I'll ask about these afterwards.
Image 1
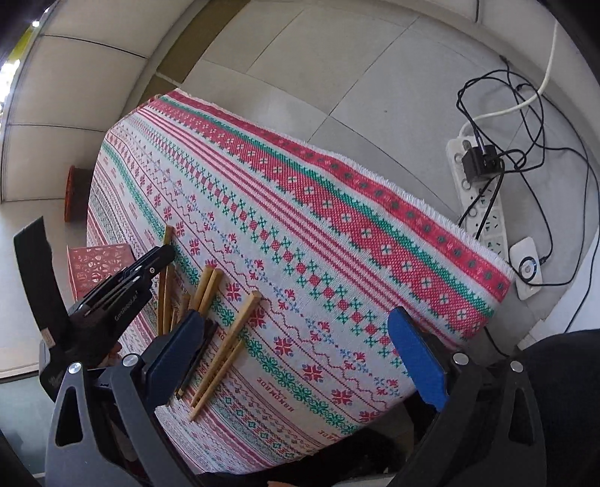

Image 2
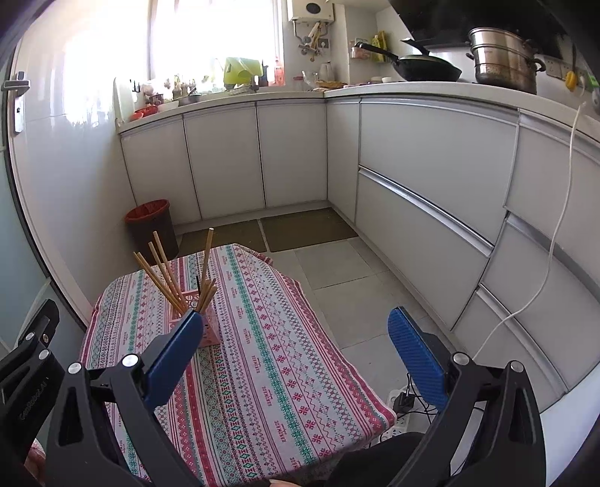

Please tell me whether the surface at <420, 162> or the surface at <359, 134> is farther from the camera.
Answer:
the surface at <359, 134>
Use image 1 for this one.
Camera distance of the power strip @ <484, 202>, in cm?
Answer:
25.8 centimetres
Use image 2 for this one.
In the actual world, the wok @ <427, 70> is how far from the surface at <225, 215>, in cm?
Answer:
132.7 centimetres
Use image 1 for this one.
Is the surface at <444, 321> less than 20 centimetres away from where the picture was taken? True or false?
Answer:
true
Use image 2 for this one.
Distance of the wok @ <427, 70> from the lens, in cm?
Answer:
60.9 centimetres
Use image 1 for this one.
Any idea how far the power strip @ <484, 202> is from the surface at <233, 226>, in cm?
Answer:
34.5 centimetres
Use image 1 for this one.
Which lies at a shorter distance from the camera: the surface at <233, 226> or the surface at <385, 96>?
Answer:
the surface at <233, 226>
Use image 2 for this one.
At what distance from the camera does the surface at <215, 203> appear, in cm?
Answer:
130.6 centimetres
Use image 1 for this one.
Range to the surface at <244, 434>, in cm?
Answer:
19.8 centimetres
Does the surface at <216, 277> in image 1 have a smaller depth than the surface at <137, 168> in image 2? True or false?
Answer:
true
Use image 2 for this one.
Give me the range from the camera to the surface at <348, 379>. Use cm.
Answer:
36.5 centimetres
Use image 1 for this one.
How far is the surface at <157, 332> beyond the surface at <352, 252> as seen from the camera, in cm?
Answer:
11.3 centimetres
